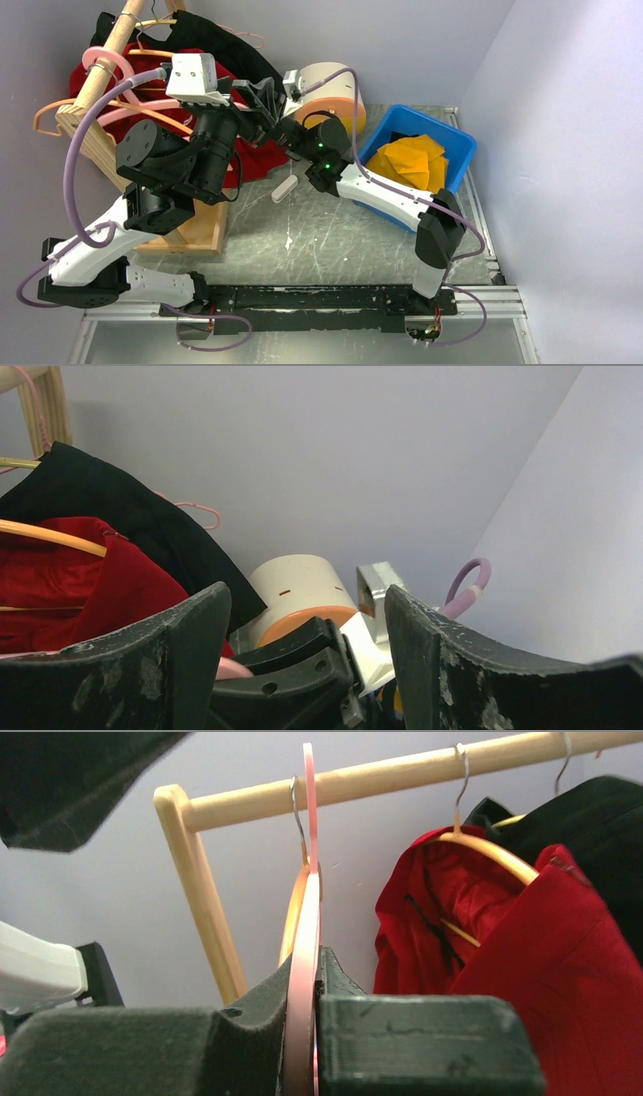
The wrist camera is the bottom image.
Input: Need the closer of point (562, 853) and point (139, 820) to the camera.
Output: point (562, 853)
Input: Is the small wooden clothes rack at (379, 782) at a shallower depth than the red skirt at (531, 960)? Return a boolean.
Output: false
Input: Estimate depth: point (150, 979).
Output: 23.0 in
